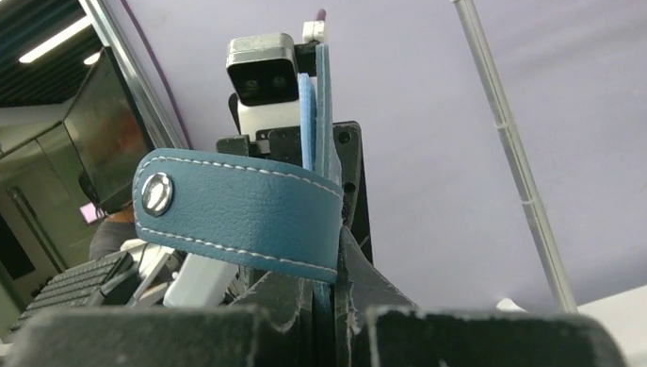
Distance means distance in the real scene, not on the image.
- How far off is pixel (390, 148) from pixel (359, 52)? No need to be exact. Spell it out.
- One hundred sixty-five millimetres.
- Range to pixel (332, 50)? No need to be exact. Spell it out.
- Six hundred sixty-two millimetres.
- I'd like the distance from the camera to pixel (81, 283). No need to be exact. Spell it out.
- Six hundred eighty-four millimetres.
- how far away is pixel (332, 50) from pixel (155, 297)
No need to be exact. Spell it out.
- Four hundred fifty-six millimetres.
- Figure out whether pixel (64, 38) or pixel (359, 52) is nearer the camera.
- Pixel (359, 52).
